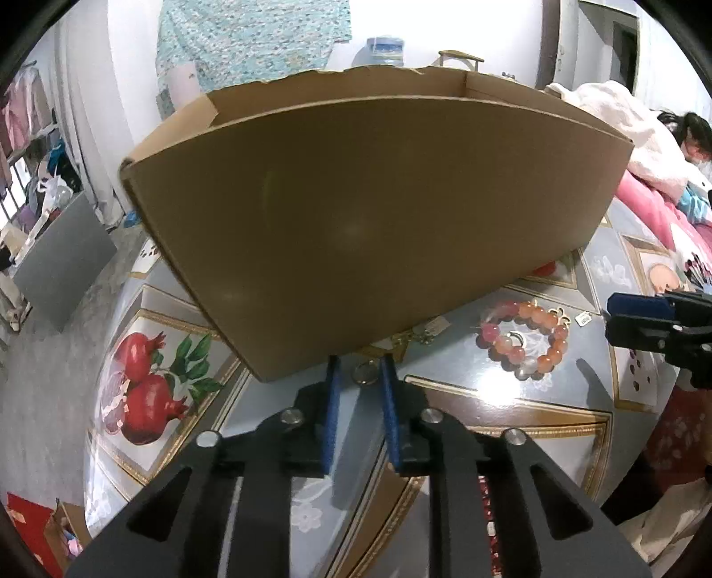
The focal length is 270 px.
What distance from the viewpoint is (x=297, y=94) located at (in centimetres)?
19.6

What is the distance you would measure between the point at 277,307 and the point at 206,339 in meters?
0.082

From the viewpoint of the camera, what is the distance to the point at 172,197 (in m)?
0.047

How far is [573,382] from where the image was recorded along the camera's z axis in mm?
112

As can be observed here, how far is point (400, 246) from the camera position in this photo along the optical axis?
0.088m

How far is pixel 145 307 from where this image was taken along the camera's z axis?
155 millimetres

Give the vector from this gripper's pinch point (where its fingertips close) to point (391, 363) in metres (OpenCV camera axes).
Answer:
(0.015, -0.008, -0.018)

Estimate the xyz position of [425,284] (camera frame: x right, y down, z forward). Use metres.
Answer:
(0.029, -0.006, 0.112)

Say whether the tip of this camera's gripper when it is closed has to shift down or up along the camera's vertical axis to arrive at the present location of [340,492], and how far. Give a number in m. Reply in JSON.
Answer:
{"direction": "down", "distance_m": 0.044}

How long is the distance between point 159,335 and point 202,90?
1.947m

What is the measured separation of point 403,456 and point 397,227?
2.65 inches

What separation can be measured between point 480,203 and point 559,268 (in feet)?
0.439

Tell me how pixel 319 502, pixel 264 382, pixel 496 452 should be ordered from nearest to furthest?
pixel 496 452 → pixel 319 502 → pixel 264 382

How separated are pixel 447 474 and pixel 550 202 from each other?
4.94 inches

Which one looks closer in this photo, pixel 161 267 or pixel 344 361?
pixel 344 361

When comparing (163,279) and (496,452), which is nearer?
(496,452)

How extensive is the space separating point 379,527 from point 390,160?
128mm

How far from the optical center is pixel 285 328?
0.097 meters

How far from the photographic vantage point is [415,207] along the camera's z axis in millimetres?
77

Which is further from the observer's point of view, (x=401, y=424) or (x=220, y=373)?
(x=220, y=373)

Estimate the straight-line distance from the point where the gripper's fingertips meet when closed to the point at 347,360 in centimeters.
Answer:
0.7

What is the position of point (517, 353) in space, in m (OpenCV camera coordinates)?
(0.085, 0.028, 0.125)

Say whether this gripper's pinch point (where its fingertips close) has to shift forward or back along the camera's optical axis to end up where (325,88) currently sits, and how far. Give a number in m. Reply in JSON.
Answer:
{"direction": "forward", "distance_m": 0.070}

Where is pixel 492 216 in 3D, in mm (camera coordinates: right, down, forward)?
(53, -33, 94)

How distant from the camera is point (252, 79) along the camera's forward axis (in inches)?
49.33

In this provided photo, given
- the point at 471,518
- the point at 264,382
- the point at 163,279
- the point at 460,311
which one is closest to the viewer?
the point at 471,518

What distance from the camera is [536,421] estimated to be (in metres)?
0.103
